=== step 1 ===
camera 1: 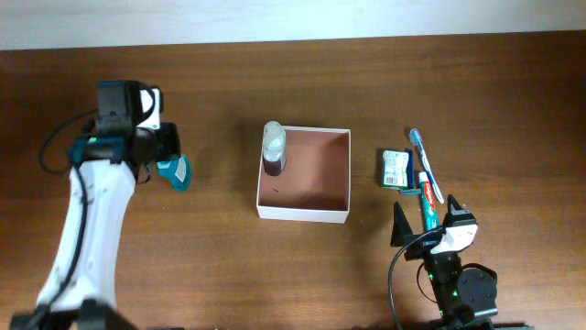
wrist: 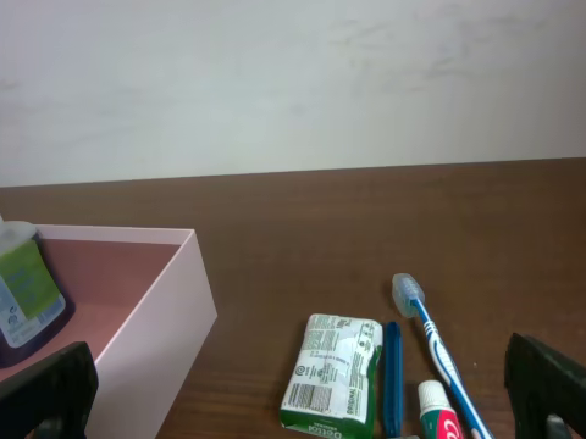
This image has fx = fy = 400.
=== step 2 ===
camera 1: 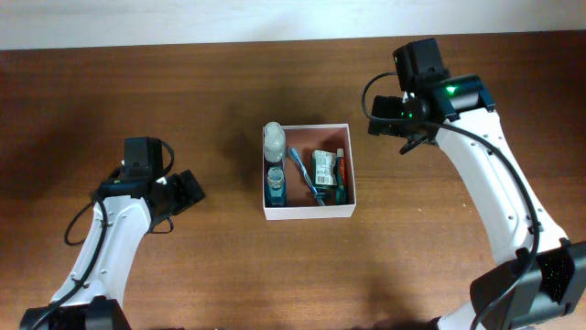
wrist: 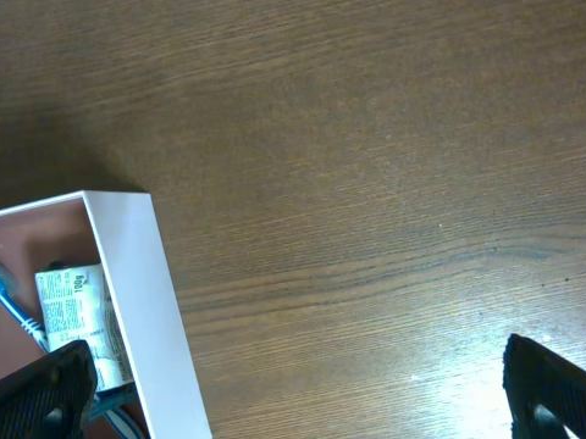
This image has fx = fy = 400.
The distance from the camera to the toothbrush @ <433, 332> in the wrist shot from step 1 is 296 mm.
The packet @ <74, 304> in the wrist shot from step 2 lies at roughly 250 mm from the camera.
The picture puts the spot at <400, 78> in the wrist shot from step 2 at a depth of 283 mm.
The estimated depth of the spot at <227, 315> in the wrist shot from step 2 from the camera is 291 mm.
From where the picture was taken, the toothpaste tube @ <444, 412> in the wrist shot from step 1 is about 232 mm away.
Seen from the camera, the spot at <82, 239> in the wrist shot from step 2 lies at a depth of 286 mm.
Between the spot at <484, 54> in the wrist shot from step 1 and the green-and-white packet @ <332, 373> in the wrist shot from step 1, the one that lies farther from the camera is the spot at <484, 54> in the wrist shot from step 1.
